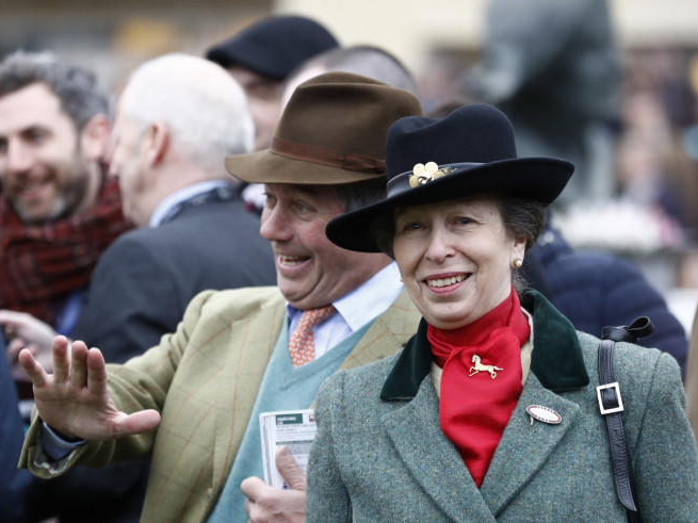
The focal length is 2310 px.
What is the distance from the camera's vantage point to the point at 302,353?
6.76 meters

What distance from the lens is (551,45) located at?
49.7 feet

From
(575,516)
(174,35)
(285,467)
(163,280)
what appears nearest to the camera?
(575,516)

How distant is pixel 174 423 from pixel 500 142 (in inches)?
65.5

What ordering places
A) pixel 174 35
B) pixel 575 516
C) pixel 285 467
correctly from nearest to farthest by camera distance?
pixel 575 516
pixel 285 467
pixel 174 35

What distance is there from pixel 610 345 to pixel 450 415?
0.41m

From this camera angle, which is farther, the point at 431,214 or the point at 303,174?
the point at 303,174

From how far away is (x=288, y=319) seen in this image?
6981 mm

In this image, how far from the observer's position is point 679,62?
33.1 m

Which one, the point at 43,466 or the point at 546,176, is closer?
the point at 546,176

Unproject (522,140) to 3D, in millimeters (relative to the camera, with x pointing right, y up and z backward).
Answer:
(1161, 812, -15467)

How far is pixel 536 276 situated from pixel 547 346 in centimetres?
223

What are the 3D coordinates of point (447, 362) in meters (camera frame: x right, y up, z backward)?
(0.23, -0.24, -5.48)

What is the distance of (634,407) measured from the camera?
16.8 feet

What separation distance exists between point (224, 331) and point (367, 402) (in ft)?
4.81

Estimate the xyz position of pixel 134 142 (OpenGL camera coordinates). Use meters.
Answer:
(-0.84, 0.47, -9.06)

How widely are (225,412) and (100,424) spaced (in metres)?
0.47

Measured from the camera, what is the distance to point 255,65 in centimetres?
1166

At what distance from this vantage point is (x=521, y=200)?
5.62 meters

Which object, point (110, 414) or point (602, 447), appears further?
point (110, 414)

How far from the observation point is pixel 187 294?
7.90 metres

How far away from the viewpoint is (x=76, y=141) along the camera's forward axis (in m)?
10.5

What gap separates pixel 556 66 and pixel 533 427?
1026 centimetres
